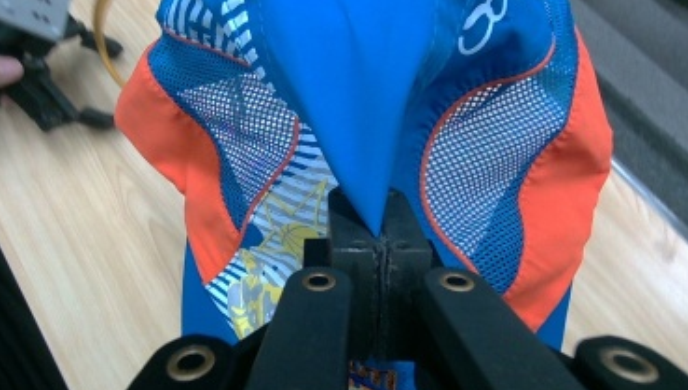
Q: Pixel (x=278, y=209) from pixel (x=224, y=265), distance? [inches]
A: 1.2 inches
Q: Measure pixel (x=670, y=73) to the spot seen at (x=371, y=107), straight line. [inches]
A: 68.0 inches
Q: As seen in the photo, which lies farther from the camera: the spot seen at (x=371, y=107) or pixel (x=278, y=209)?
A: pixel (x=278, y=209)
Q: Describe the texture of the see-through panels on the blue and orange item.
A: The panels are a mesh with a grid of small holes.
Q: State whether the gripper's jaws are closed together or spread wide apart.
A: Closed together
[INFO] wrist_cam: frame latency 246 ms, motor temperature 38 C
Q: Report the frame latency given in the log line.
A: The frame latency is 246 ms.
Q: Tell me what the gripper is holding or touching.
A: The gripper is pinching a blue fabric item with orange and mesh panels.
